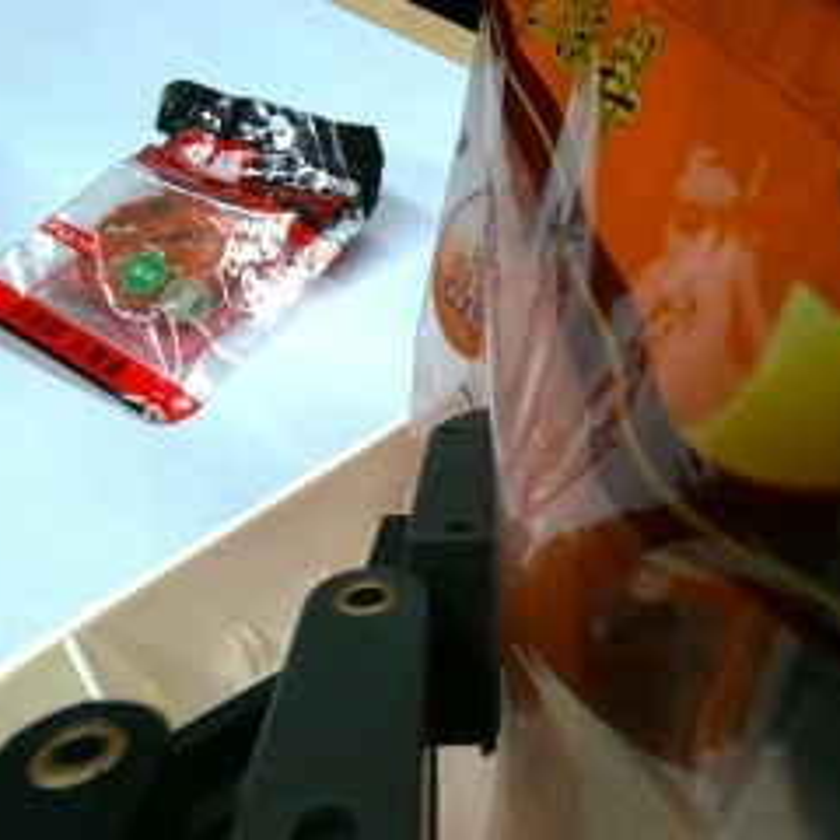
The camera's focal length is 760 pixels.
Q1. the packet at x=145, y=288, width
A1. Roughly 9.2cm.

